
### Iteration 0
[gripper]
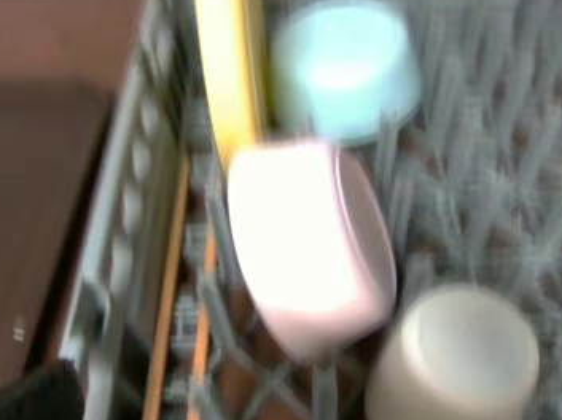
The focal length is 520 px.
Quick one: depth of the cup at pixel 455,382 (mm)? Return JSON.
{"result_mm": 202}
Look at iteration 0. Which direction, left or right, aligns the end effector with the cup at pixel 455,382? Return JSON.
{"result": "right"}

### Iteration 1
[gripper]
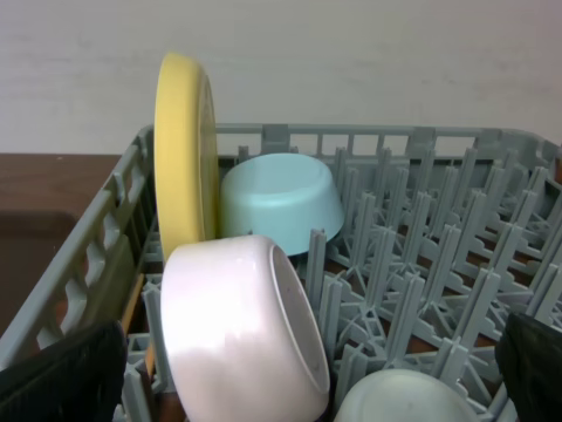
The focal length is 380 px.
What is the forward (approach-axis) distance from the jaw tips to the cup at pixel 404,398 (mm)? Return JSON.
{"result_mm": 33}
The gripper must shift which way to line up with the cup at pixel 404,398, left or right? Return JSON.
{"result": "right"}
